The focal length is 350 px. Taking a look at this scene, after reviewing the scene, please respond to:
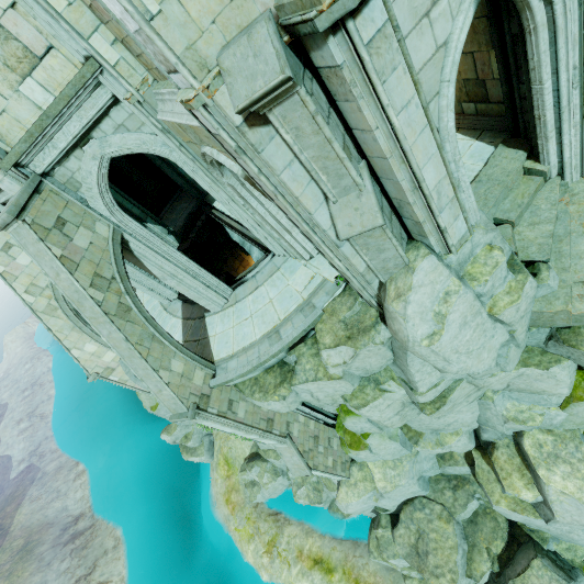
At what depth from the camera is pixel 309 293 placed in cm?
1076

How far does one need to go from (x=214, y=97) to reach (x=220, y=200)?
604 centimetres

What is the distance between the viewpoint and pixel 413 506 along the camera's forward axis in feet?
49.4

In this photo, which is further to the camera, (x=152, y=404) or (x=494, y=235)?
(x=152, y=404)

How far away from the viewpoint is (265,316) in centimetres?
1143

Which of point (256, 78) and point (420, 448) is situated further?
point (420, 448)

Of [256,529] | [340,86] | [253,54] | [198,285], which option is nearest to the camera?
[253,54]

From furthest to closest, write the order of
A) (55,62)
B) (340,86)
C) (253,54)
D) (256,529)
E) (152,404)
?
(152,404)
(256,529)
(55,62)
(340,86)
(253,54)

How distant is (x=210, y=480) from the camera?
28740 millimetres

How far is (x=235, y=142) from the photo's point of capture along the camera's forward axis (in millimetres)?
5218

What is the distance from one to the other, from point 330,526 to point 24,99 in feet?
81.5

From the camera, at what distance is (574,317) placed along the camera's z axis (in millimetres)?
7248

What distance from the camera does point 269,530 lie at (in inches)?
908

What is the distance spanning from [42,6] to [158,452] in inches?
1531

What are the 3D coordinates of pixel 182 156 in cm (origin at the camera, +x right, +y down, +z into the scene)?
(-276, -343, 919)

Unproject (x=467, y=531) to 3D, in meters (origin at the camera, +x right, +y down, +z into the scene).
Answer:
(7.36, 10.07, 14.08)

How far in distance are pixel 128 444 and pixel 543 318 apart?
42519 millimetres

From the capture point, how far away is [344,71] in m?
4.17

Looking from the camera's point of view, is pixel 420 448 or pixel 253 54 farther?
pixel 420 448

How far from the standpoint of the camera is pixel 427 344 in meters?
6.70

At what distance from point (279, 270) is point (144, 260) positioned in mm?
4247

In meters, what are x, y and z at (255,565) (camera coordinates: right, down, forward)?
(-2.40, 18.20, 22.80)

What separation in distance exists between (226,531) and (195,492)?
8.28 metres
